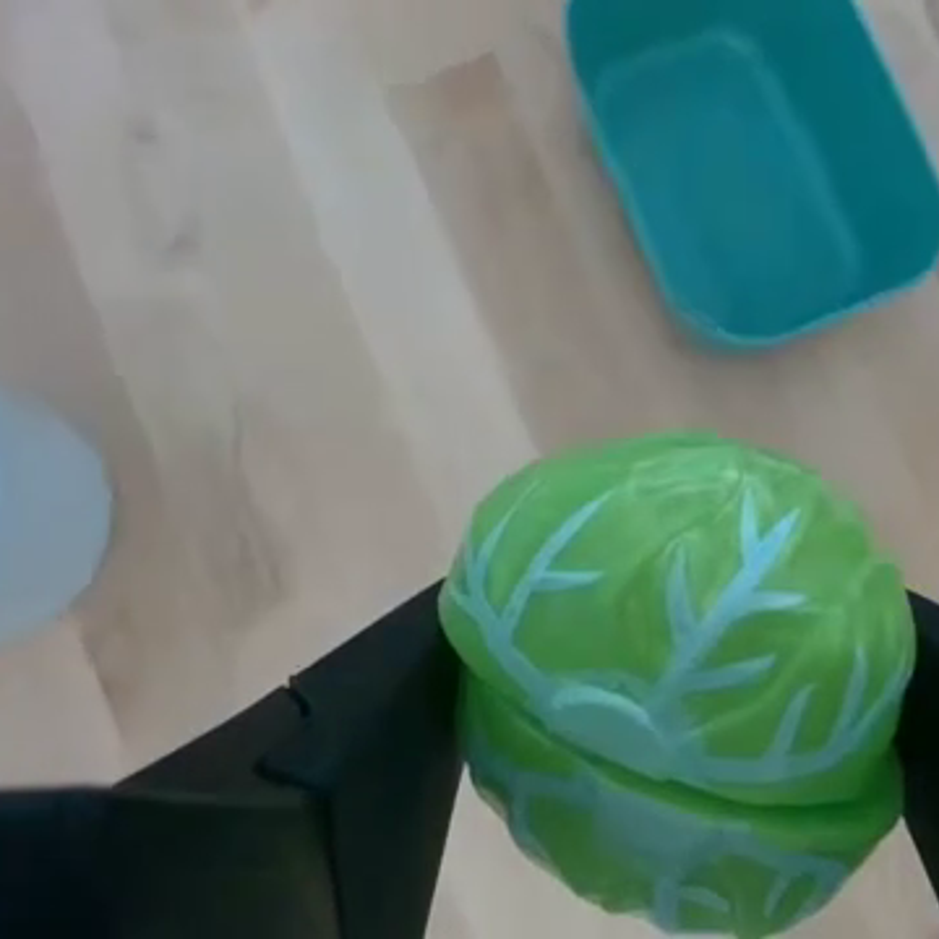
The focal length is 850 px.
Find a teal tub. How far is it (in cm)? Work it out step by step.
Pixel: (757, 139)
Opposite edges: (622, 195), (891, 81)
Size in pixels = √((891 − 622)² + (195 − 81)²) = 292 px
True size ≈ 11.1 cm
Depth = focal length × true size / size in pixels = 850 × 11.1 / 292 = 32.3 cm
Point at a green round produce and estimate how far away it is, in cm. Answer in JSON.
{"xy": [676, 614], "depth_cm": 7.8}
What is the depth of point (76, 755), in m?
0.32
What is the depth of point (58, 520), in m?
0.29
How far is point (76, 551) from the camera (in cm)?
30.7
